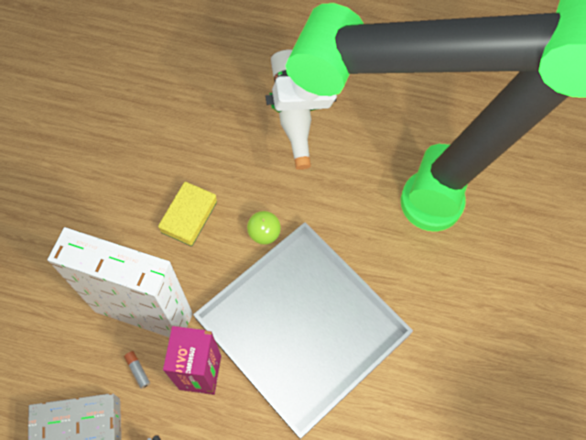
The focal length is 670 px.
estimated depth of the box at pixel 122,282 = 3.4 feet
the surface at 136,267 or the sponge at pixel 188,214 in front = the surface at 136,267
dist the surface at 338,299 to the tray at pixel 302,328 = 0.3 feet
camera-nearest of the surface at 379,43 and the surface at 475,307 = the surface at 379,43
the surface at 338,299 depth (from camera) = 4.3 feet
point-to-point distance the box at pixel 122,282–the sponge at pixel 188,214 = 1.1 feet
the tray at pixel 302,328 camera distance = 4.2 feet
